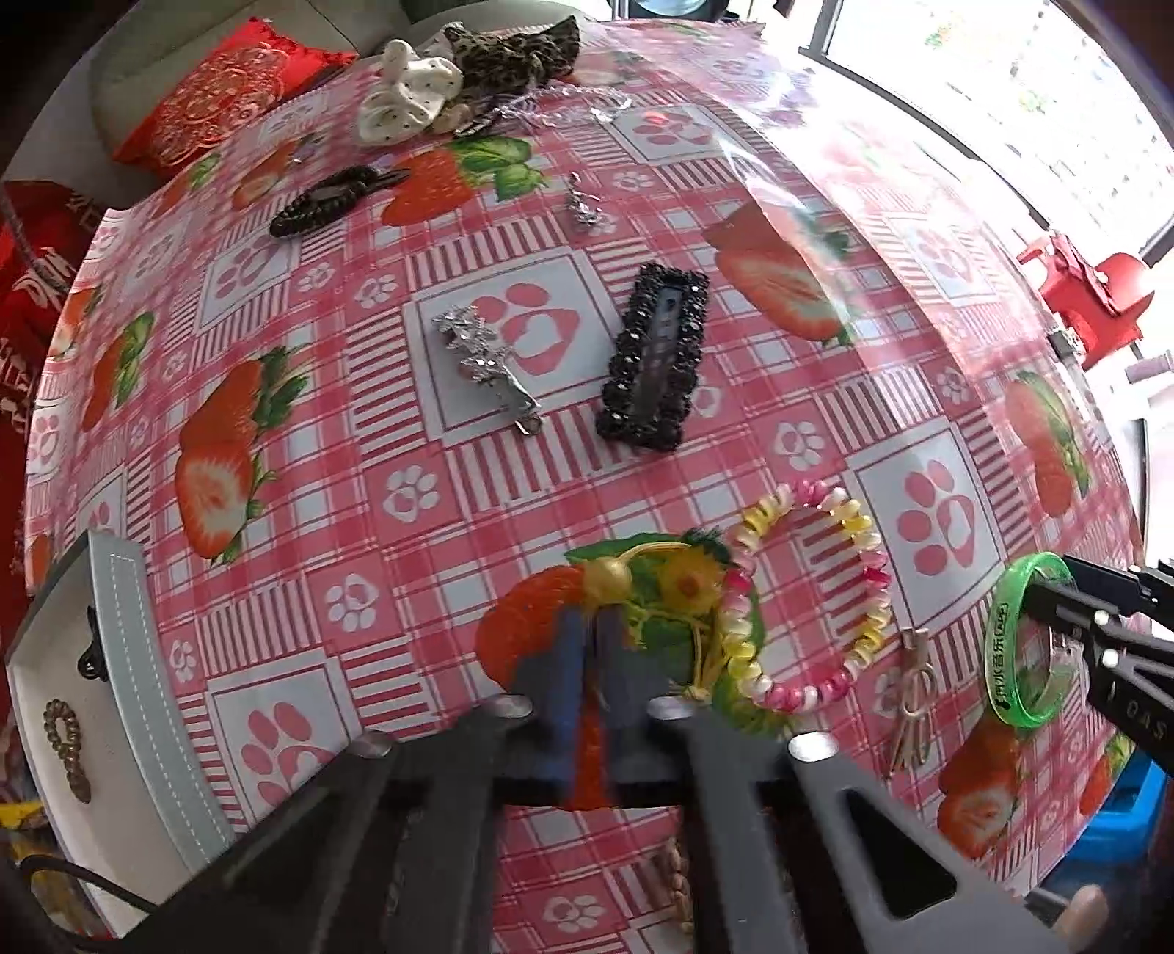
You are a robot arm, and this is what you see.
Q1. Teleop here, how wide is the dark hair clip located at (658, 343) so I can set the jaws? A rough figure will do.
A1. about 3 centimeters

